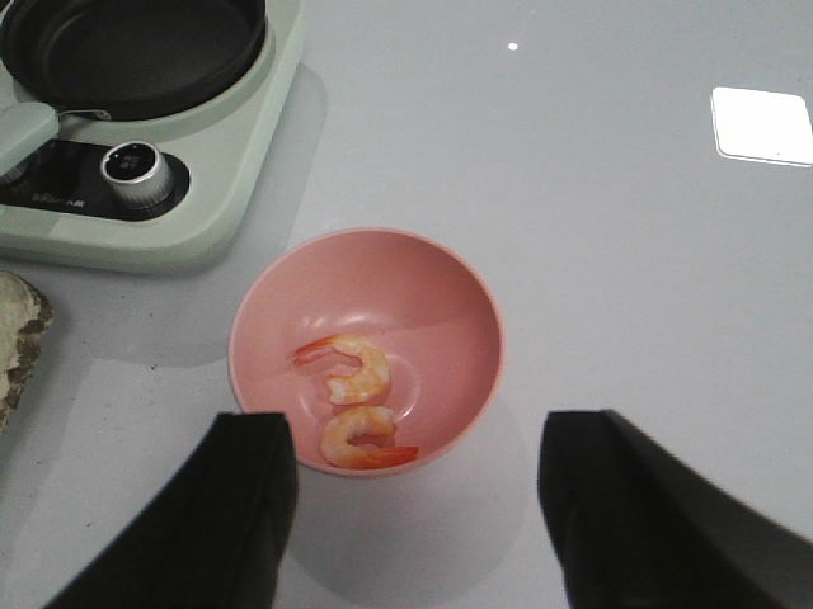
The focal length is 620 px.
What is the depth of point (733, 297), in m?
0.388
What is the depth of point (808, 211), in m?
0.424
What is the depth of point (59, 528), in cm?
31.5
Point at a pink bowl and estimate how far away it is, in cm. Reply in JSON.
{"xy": [388, 286], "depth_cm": 35.4}
